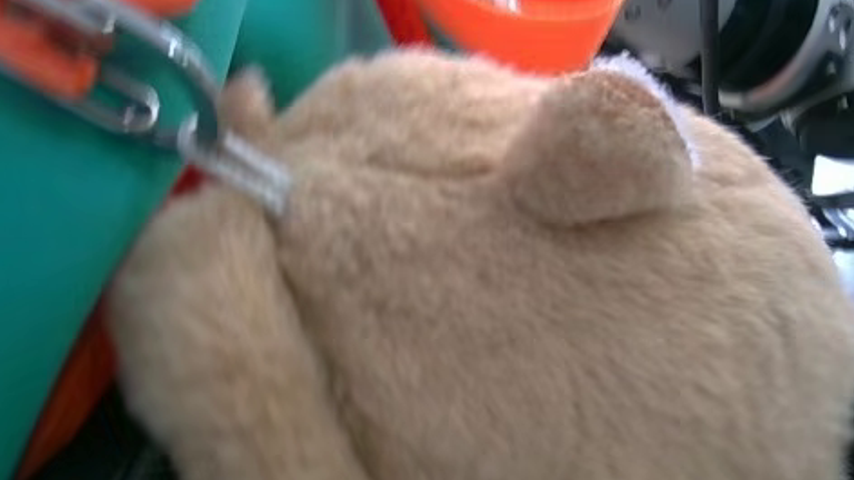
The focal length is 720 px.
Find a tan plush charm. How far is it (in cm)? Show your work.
Pixel: (498, 410)
Opposite edges: (112, 293), (851, 429)
Size in the image = sqrt((851 - 112)^2 + (429 - 293)^2) = 751 px
Actual size ≈ 7.1 cm
Depth = focal length * actual size / size in the image = 720 * 7.1 / 751 = 6.8 cm
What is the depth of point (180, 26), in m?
0.07
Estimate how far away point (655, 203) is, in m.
0.07
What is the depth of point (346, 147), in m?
0.07
